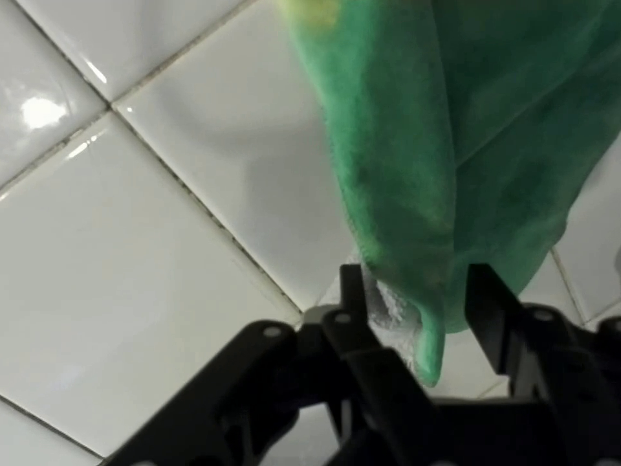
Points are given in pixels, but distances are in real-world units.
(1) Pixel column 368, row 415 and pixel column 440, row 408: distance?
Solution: 0.6 in
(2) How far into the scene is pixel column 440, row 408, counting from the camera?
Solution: 3.6 in
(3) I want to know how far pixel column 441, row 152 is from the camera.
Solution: 5.9 in
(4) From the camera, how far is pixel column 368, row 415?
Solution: 3.4 in
